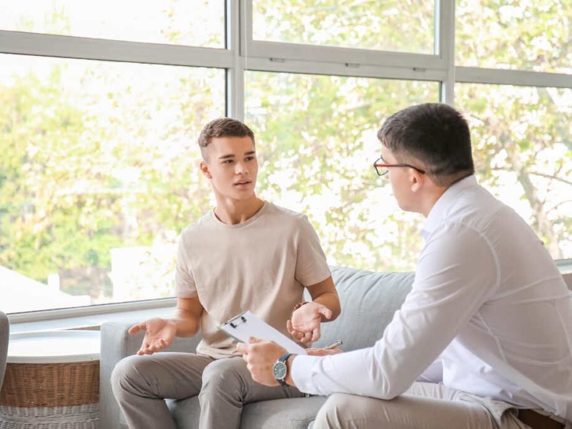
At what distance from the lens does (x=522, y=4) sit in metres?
5.18

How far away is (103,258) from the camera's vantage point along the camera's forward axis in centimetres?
373

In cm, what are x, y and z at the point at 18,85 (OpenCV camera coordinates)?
(-116, -56, 348)

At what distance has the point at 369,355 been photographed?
5.69 ft

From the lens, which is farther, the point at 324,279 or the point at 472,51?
the point at 472,51

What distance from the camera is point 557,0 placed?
540 centimetres

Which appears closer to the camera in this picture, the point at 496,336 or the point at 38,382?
the point at 496,336

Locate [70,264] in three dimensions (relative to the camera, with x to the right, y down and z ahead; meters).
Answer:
(-0.98, 0.23, 3.65)

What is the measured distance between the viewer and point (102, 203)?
3.72m

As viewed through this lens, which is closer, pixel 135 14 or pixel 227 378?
pixel 227 378

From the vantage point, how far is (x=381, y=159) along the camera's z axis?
206cm

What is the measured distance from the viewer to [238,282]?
2673 millimetres

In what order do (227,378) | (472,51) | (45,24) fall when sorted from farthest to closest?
(472,51) > (45,24) > (227,378)

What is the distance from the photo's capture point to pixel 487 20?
501cm

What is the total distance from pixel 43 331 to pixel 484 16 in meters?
3.30

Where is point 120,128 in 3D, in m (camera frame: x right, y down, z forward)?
(-0.78, -0.40, 3.75)

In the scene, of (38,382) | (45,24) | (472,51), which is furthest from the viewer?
(472,51)

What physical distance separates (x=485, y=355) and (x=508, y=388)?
0.30ft

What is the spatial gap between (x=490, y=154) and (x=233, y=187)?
9.44ft

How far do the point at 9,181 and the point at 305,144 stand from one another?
5.14 feet

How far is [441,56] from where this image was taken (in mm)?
4734

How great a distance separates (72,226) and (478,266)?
237 cm

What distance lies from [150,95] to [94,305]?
40.3 inches
